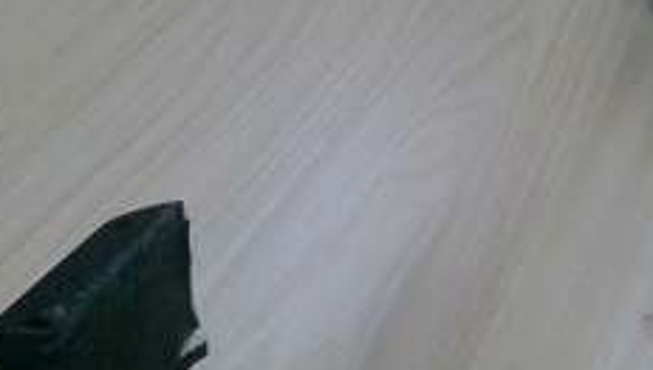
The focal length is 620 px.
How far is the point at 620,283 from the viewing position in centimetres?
24.1

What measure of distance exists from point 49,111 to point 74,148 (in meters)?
0.028

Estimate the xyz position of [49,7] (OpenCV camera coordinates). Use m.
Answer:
(-0.149, -0.096, 0.345)

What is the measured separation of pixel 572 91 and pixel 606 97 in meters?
0.017

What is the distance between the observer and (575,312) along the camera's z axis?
0.236 metres

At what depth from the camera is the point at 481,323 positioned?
235mm

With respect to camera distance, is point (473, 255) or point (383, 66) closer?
point (473, 255)

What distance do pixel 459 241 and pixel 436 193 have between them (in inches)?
1.00

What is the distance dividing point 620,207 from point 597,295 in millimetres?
45

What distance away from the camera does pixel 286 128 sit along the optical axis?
11.51 inches

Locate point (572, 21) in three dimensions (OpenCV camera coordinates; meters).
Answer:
(0.134, -0.089, 0.324)

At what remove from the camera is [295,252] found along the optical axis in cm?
25.6

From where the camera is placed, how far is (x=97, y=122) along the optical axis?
29.9 cm

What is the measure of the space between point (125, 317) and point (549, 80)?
27.2 centimetres

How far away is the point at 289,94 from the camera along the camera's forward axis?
304 millimetres

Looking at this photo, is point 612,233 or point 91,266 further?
point 612,233

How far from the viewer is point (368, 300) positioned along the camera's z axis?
243 mm

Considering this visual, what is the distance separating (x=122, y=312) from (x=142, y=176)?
214mm

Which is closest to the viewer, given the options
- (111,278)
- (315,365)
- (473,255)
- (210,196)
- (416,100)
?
(111,278)

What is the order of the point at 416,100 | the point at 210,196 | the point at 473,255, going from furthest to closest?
1. the point at 416,100
2. the point at 210,196
3. the point at 473,255

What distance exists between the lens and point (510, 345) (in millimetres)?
230

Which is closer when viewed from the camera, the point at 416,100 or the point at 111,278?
the point at 111,278

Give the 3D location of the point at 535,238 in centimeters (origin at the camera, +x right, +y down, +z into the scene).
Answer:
(8.9, 2.3, 25.4)
